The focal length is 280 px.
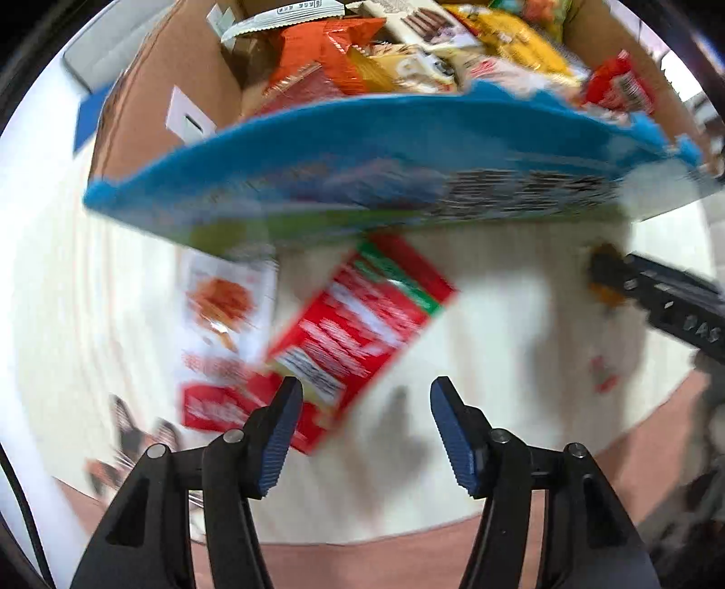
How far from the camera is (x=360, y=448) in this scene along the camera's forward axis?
0.162 meters

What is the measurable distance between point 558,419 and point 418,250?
0.167 m

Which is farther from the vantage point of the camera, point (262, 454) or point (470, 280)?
point (470, 280)

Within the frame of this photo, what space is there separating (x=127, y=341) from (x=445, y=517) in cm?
28.7

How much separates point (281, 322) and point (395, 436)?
10.1cm

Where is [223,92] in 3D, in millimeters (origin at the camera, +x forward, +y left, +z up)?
(118, 90, 137)

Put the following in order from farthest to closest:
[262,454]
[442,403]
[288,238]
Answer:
[288,238]
[442,403]
[262,454]

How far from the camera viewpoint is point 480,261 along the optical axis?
162mm

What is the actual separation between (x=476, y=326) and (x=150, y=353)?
0.230 metres

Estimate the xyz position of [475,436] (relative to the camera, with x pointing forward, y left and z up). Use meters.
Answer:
(0.073, -0.033, -0.038)

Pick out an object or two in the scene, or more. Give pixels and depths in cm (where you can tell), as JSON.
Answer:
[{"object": "large blue snack bag", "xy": [362, 167]}, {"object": "red snack box", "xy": [357, 325], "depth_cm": 16.1}, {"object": "cardboard box", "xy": [150, 104]}]

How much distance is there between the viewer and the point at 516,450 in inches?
2.43

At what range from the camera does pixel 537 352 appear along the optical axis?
0.531 feet

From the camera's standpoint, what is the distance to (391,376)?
6.37 inches

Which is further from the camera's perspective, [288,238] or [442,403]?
[288,238]

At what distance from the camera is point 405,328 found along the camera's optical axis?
6.37 inches

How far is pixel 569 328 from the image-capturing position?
161 millimetres

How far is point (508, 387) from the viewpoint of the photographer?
0.532 feet
